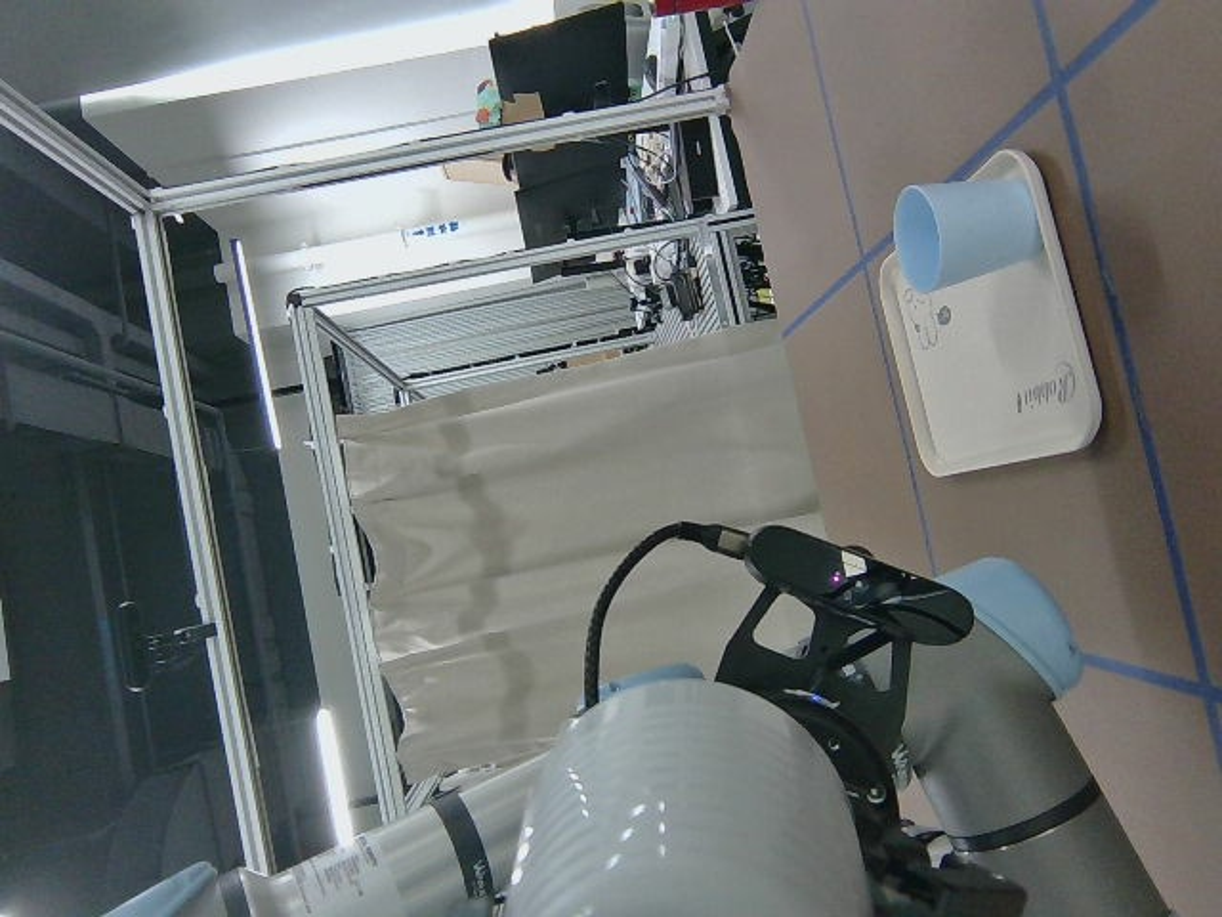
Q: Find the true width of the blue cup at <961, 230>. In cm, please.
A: About 6.4 centimetres.
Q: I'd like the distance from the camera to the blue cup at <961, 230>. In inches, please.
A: Close to 23.4 inches.
